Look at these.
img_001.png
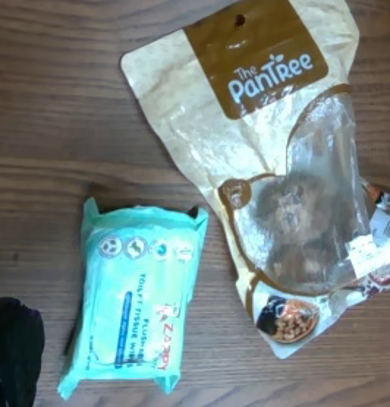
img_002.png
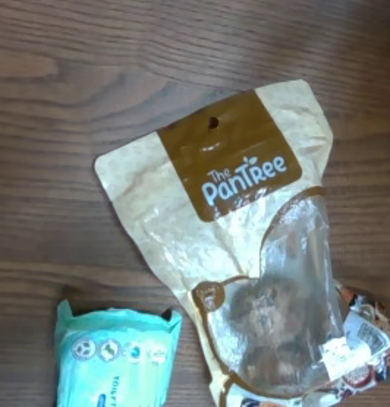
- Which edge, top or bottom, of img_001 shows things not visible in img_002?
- bottom
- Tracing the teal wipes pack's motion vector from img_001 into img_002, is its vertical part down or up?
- down
